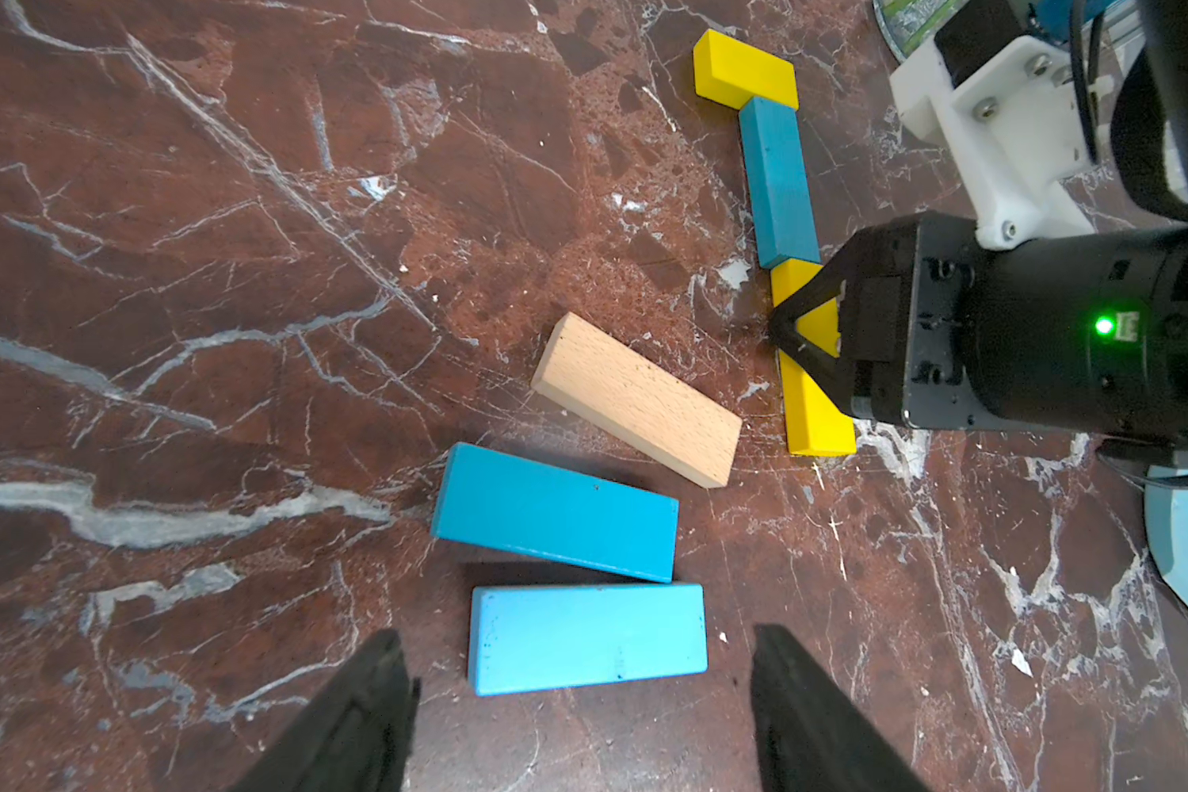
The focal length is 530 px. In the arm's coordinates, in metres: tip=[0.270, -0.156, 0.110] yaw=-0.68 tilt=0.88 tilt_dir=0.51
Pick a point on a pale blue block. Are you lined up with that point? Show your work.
Pale blue block: at (552, 637)
Where the gripper would land, going straight down: (458, 603)
Error right in the image ≈ 0.030 m
Error up in the image ≈ -0.010 m
Image right, in the arm's axes = (cos(yaw), sin(yaw)) = (cos(-0.68), sin(-0.68)) = (0.778, -0.629)
Image up, in the arm's axes = (-sin(yaw), cos(yaw)) = (0.629, 0.778)
Move = error right × image right + error up × image up = 0.030 × (0.778, -0.629) + (-0.010) × (0.629, 0.778) = (0.017, -0.027) m
Target = tip + move = (0.270, -0.156) + (0.017, -0.027) = (0.287, -0.183) m
Distance to move = √(0.017² + (-0.027)²) = 0.032 m
Lined up (within 0.02 m)? 0.032 ≥ 0.02, so no
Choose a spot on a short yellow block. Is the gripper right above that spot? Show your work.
Short yellow block: at (737, 72)
Where the gripper would land, going straight down: (458, 603)
Error right in the image ≈ 0.131 m
Error up in the image ≈ 0.246 m
Image right, in the arm's axes = (cos(yaw), sin(yaw)) = (cos(-0.68), sin(-0.68)) = (0.778, -0.629)
Image up, in the arm's axes = (-sin(yaw), cos(yaw)) = (0.629, 0.778)
Move = error right × image right + error up × image up = 0.131 × (0.778, -0.629) + 0.246 × (0.629, 0.778) = (0.257, 0.109) m
Target = tip + move = (0.270, -0.156) + (0.257, 0.109) = (0.527, -0.047) m
Distance to move = √(0.257² + 0.109²) = 0.279 m
Lined up (within 0.02 m)? 0.279 ≥ 0.02, so no
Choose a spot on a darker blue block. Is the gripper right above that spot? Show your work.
Darker blue block: at (769, 122)
Where the gripper would land, going straight down: (458, 603)
Error right in the image ≈ 0.150 m
Error up in the image ≈ 0.222 m
Image right, in the arm's axes = (cos(yaw), sin(yaw)) = (cos(-0.68), sin(-0.68)) = (0.778, -0.629)
Image up, in the arm's axes = (-sin(yaw), cos(yaw)) = (0.629, 0.778)
Move = error right × image right + error up × image up = 0.150 × (0.778, -0.629) + 0.222 × (0.629, 0.778) = (0.256, 0.078) m
Target = tip + move = (0.270, -0.156) + (0.256, 0.078) = (0.526, -0.078) m
Distance to move = √(0.256² + 0.078²) = 0.268 m
Lined up (within 0.02 m)? 0.268 ≥ 0.02, so no
